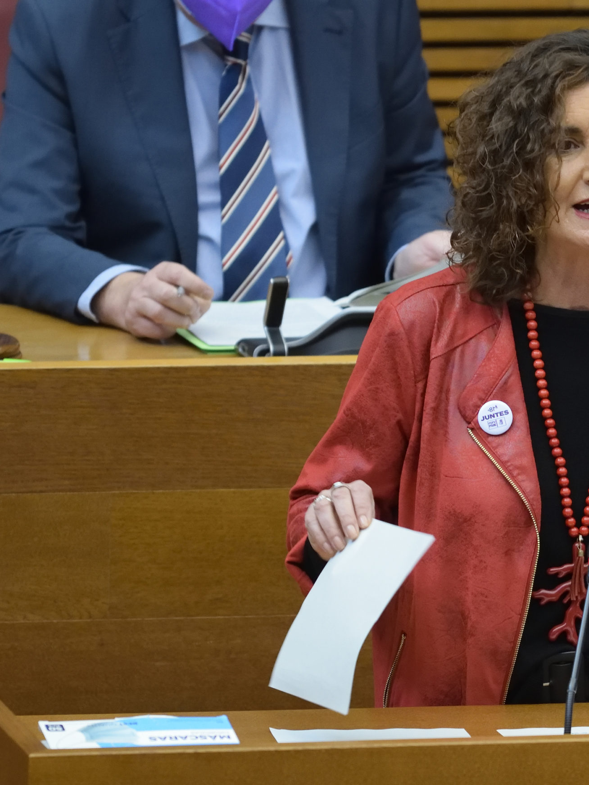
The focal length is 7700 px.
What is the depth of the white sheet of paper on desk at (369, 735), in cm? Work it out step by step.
Edges: (273, 735), (468, 735)
Physical span ~ 20.7 cm
Span in pixels = 468 - 273 = 195 px
Distance from the camera = focal length * physical span / span in pixels = 7700 * 20.7 / 195 = 817.4 cm
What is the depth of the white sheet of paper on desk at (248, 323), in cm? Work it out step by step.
Edges: (178, 330), (323, 323)
Physical span ~ 17.2 cm
Span in pixels = sqrt((323 - 178)**2 + (330 - 323)**2) = 145 px
Distance from the camera = focal length * physical span / span in pixels = 7700 * 17.2 / 145 = 913.4 cm
